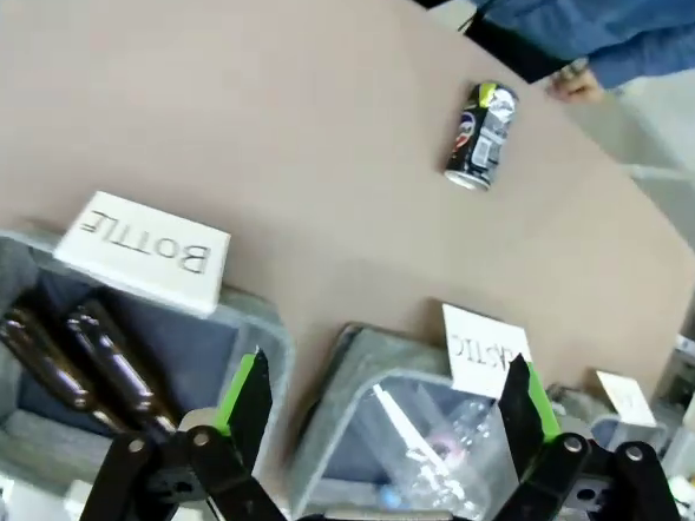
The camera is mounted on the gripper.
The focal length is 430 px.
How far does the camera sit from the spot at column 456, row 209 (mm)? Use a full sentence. Seen from the camera, the spot at column 456, row 209 lies at a depth of 463 millimeters.
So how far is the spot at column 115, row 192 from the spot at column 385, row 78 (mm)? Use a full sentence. Measured in 3D, the distance from the spot at column 115, row 192 to the spot at column 385, row 78 is 286 millimeters.
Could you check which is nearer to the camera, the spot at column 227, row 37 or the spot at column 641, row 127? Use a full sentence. Comparing the spot at column 227, row 37 and the spot at column 641, row 127, the smaller distance from the camera belongs to the spot at column 227, row 37.
